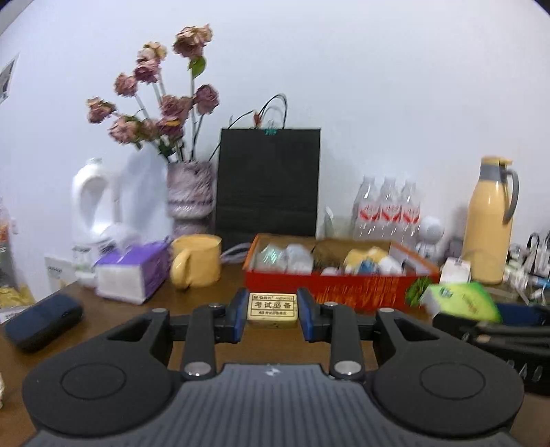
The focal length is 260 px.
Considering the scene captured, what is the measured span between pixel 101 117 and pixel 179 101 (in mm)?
250

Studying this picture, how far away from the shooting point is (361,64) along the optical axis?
61.0 cm

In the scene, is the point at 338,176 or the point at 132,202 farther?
the point at 132,202

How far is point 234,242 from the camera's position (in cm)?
63.8

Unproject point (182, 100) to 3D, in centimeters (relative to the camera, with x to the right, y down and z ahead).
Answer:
(-20.7, -29.2, 50.2)

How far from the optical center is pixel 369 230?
25.89 inches

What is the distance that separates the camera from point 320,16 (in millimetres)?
587

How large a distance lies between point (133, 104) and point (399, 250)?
3.013 feet

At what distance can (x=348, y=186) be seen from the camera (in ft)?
2.272

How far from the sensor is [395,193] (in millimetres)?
653

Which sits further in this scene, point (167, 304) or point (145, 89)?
point (145, 89)

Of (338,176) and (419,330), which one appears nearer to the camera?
(419,330)

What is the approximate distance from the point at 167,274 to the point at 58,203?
2.754 ft

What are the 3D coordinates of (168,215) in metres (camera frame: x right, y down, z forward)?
(-0.279, -0.039, 0.643)

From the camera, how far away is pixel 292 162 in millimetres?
591

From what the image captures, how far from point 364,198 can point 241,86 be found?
1.567ft

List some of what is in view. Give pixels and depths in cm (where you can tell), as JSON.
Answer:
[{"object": "small yellowish eraser", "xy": [272, 309], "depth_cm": 12.9}, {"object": "purple tissue box", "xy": [133, 275], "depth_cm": 35.9}, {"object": "tissue pack", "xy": [460, 301], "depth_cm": 14.8}, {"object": "dark case", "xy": [43, 317]}]

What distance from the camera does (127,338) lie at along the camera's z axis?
0.247 feet
